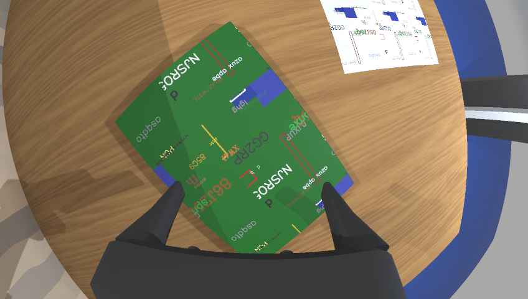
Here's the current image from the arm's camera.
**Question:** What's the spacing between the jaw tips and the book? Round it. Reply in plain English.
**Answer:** I'd put it at 0.06 m.

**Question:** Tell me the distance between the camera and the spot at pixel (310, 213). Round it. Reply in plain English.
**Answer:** Depth: 0.20 m.

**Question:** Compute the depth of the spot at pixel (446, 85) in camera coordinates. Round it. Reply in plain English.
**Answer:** The depth is 0.23 m.

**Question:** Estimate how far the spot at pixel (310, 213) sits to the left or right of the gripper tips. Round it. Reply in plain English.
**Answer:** 0.06 m right, more or less.

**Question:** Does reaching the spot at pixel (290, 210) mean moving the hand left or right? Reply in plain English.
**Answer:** Easy: right.

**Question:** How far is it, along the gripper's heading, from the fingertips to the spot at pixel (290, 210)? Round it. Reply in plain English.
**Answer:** 0.04 m.

